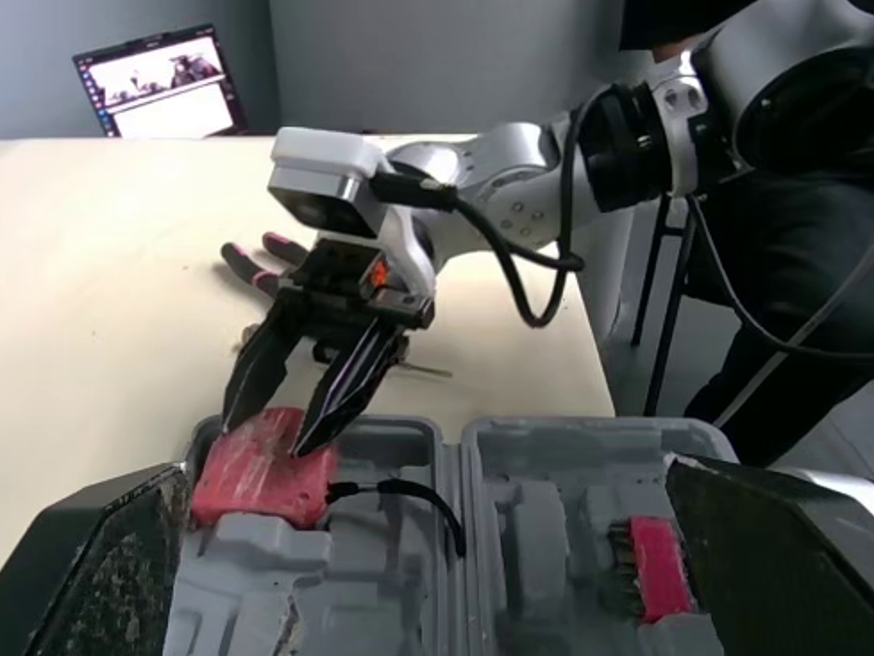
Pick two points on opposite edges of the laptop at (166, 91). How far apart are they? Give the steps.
Real size ~ 20.8 cm
Edges: (95, 110), (229, 76)
Size in the image = sqrt((229 - 95)**2 + (110 - 76)**2) = 138 px
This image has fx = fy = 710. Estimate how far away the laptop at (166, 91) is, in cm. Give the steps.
Depth = focal length * real size / size in the image = 710 * 20.8 / 138 = 107.0 cm
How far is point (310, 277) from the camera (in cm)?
32.7
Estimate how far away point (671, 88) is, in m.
0.31
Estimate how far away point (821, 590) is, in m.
0.07
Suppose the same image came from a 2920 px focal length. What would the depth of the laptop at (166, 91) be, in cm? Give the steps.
Depth = focal length * real size / size in the image = 2920 * 20.8 / 138 = 440.1 cm
